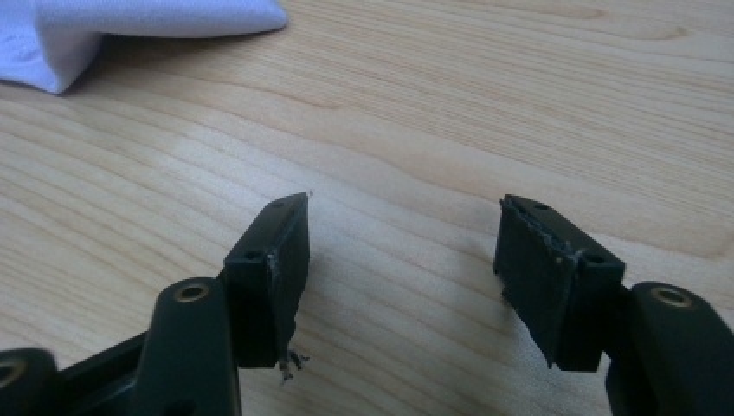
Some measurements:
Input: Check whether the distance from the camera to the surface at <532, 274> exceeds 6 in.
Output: Nope.
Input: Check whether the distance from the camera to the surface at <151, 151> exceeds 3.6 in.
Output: Yep.
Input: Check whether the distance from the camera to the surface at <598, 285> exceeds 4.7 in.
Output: Nope.
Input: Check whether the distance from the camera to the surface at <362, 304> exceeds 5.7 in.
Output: Nope.
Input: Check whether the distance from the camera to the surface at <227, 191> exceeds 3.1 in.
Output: Yep.
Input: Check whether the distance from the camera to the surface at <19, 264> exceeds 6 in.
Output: Nope.
